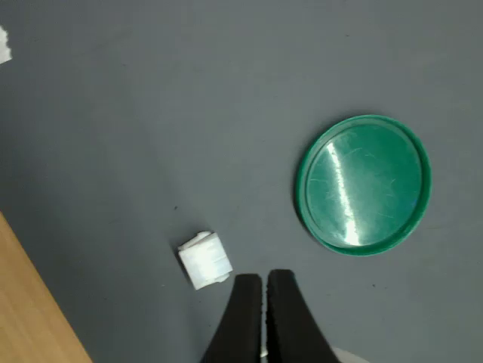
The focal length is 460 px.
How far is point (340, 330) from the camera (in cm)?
29.4
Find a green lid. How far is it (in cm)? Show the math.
Pixel: (363, 192)
Edges: (314, 236), (414, 135)
Span in pixels = sqrt((414 - 314)^2 + (236 - 135)^2) = 142 px
Actual span: about 8.5 cm
Distance = focal length * actual span / span in pixels = 460 * 8.5 / 142 = 27.5 cm
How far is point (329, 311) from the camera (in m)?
0.291
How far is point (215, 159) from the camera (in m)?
0.262
